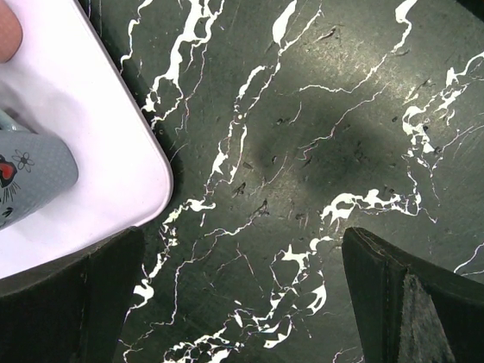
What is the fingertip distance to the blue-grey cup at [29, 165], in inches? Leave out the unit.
6.4

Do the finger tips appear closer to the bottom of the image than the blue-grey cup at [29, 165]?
yes

